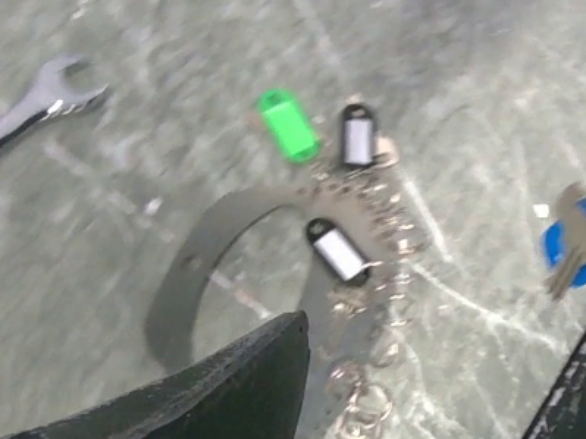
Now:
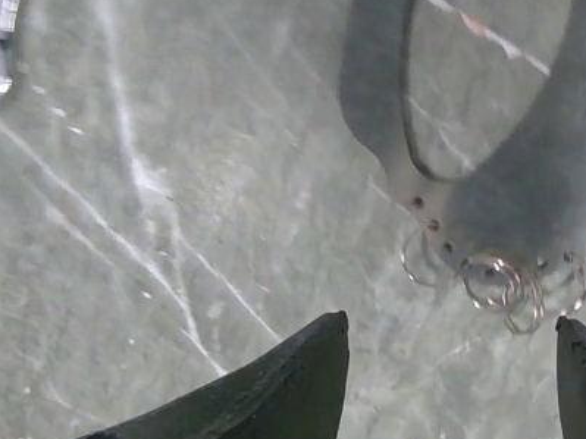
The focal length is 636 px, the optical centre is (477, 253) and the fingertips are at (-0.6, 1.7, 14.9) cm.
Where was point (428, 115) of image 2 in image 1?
[203, 347]
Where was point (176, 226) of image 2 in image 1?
out of view
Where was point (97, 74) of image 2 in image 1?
out of view
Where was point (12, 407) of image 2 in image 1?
out of view
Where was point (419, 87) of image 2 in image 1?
[200, 330]
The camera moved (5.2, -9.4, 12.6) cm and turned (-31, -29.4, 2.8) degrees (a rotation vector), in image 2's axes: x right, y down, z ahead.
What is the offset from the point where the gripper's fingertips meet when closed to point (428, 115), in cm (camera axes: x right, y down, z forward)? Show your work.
In image 1: (203, 347)
Lens distortion: small
Corrected for the turn = (203, 347) rotated by (31, 29.4, -2.8) degrees = (542, -8)
Disparity in y = -8 − 115 = -123 px
Pixels from centre = -8 − 253 = -261 px
Depth = (focal length × move down − pixels from centre × move ahead) / disparity = (636 × (-9.4) − (-261) × 12.6) / (-123) = (-5978.4 − (-3288.6)) / (-123) = -2689.8 / (-123) = 21.9 cm
Right of the camera = (x − centre x) × depth / focal length = (428 − 477) × 21.9 / 636 = -1.7 cm
Down from the camera = (y − centre y) × depth / focal length = (115 − 253) × 21.9 / 636 = -4.8 cm
Offset = (right, down, depth) − fingertips = (-1.7, -4.8, 21.9) − (-0.6, 1.7, 14.9) = (-1.1, -6.5, 7.0) cm
Would the fingertips close on that exact spot? no
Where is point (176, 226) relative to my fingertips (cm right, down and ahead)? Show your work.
In image 1: out of view, so can't triangulate
Estimated depth ≈ 24.2 cm
Right of the camera = (x − centre x) × depth / focal length = (176 − 477) × 24.2 / 636 = -11.5 cm
Down from the camera = (y − centre y) × depth / focal length = (226 − 253) × 24.2 / 636 = -1.0 cm
Offset = (right, down, depth) − fingertips = (-11.5, -1.0, 24.2) − (-0.6, 1.7, 14.9) = (-10.9, -2.7, 9.3) cm
Would the fingertips close on that exact spot? no
